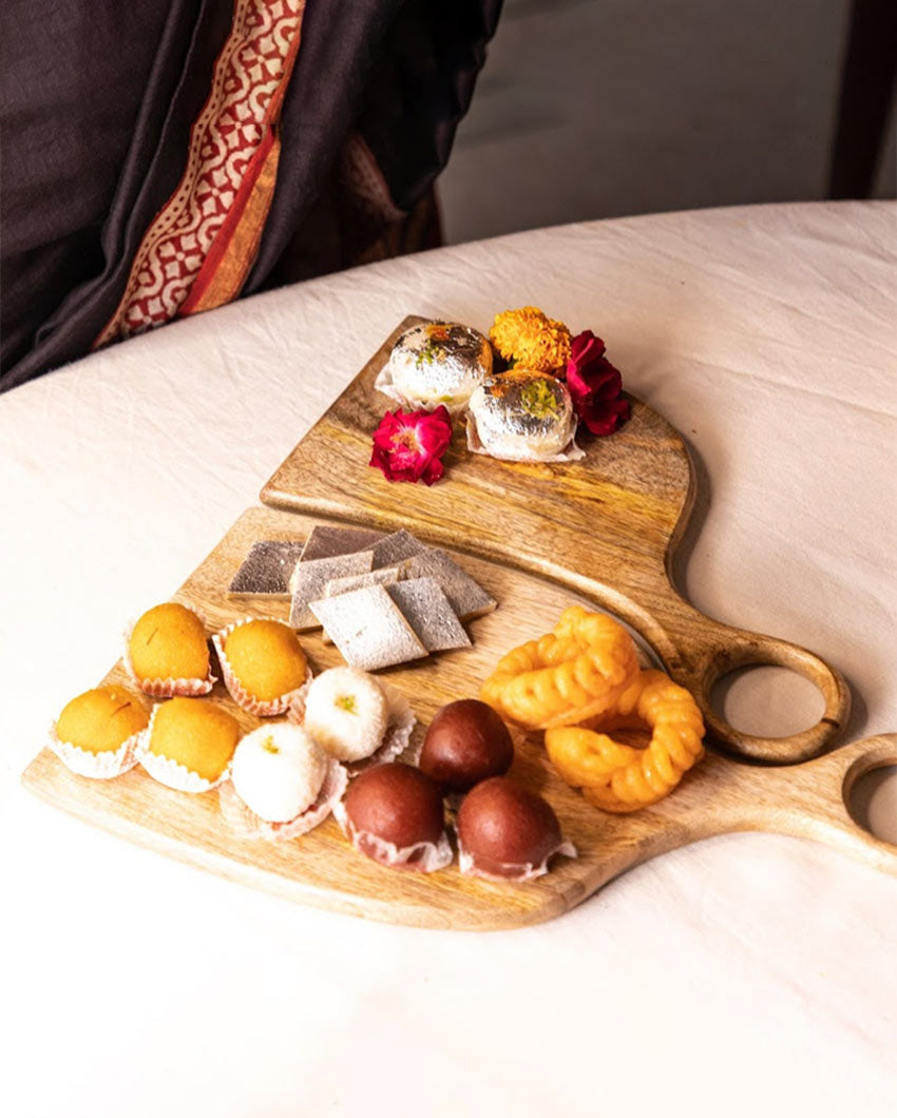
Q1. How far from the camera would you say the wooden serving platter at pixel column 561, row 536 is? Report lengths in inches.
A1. approximately 38.9 in

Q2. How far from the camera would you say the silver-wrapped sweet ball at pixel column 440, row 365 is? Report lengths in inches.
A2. approximately 40.6 in

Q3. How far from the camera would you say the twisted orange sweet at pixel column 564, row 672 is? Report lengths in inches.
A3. approximately 32.9 in

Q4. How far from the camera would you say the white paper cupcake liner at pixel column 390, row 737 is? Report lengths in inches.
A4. approximately 34.0 in

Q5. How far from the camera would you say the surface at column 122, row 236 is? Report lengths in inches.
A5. approximately 44.0 in

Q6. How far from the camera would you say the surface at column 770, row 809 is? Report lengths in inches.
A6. approximately 33.4 in

